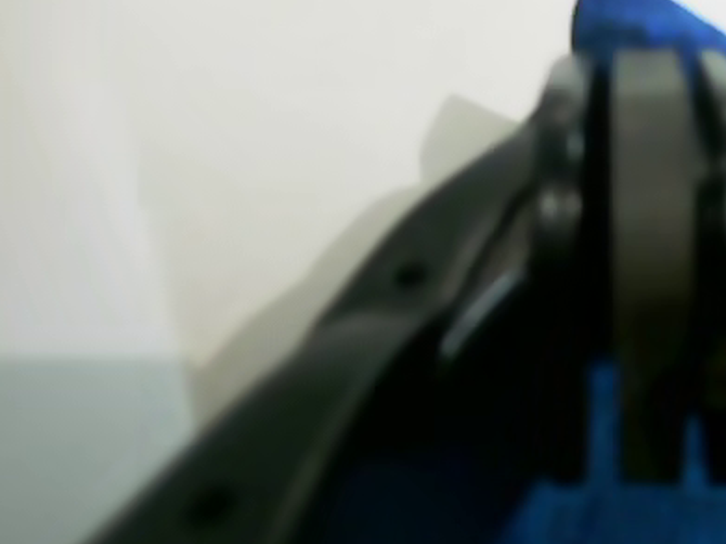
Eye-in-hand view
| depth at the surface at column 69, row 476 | 180 millimetres. |
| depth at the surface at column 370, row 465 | 73 millimetres. |
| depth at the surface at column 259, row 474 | 71 millimetres. |
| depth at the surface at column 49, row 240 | 180 millimetres. |
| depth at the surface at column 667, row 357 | 96 millimetres. |
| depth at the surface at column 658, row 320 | 95 millimetres. |
